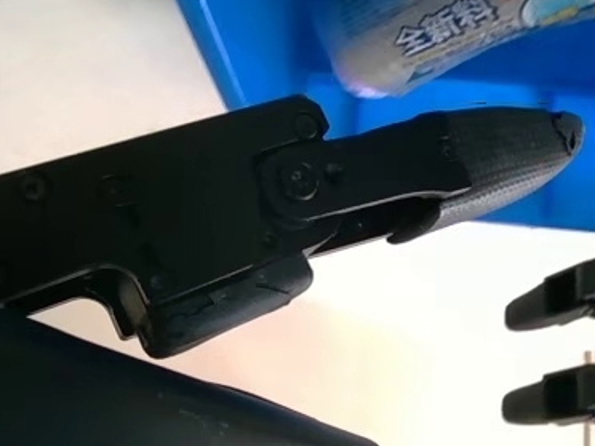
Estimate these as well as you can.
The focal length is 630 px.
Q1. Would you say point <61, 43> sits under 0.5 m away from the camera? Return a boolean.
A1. True

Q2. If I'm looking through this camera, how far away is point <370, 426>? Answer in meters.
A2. The camera is 0.986 m from point <370, 426>.

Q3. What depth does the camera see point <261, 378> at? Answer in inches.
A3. Somewhere near 37.3 in.

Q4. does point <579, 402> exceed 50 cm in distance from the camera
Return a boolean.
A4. False

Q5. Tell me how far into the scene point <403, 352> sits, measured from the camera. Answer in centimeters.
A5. Point <403, 352> sits about 104.1 cm away.

